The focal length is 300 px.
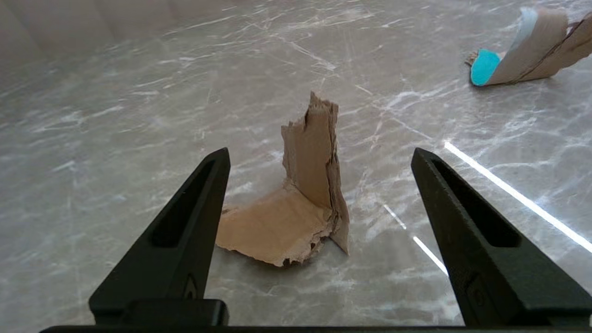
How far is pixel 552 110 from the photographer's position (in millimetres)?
214

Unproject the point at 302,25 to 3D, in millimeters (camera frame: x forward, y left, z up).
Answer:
(346, -8, 167)

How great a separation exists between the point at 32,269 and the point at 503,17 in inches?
17.86

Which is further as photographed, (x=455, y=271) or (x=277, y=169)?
(x=277, y=169)

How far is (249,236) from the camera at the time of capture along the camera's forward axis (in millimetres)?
156

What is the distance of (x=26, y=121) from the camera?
26.4 centimetres

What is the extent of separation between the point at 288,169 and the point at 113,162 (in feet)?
0.443

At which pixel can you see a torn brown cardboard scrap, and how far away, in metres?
[303,194], 0.172 metres

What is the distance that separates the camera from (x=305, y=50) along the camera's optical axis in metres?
0.309

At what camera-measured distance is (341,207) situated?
0.153 m

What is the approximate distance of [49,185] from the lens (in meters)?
0.206

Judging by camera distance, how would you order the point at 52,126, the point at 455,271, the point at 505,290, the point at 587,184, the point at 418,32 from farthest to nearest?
the point at 418,32, the point at 52,126, the point at 587,184, the point at 455,271, the point at 505,290

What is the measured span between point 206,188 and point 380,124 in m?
0.158

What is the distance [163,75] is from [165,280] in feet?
0.924

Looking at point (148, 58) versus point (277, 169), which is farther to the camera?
point (148, 58)

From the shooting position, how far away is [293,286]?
144 millimetres

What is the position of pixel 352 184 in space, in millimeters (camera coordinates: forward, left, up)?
(183, -35, -9)

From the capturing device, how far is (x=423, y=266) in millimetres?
145
